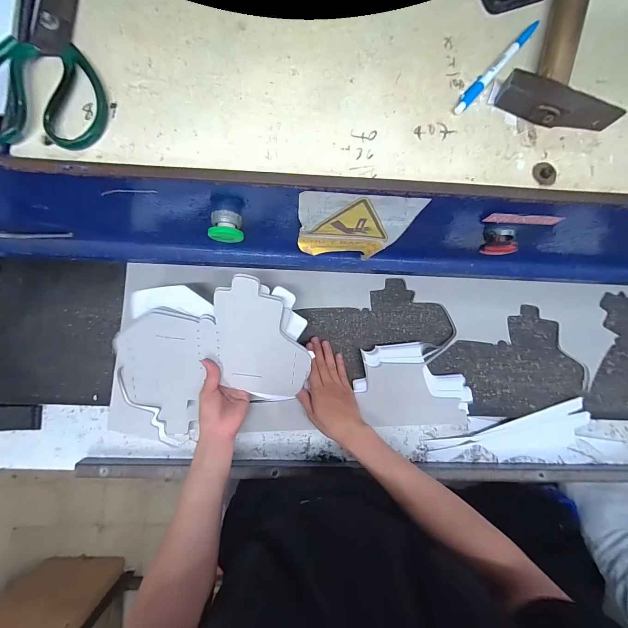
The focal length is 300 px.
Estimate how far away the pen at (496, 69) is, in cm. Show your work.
Edges: (539, 20), (453, 113)
Real size across the view ≈ 12.8 cm
Apparent size = sqrt((539 - 453)^2 + (113 - 20)^2) = 127 px
Depth = focal length * real size / apparent size = 300 * 12.8 / 127 = 30.2 cm
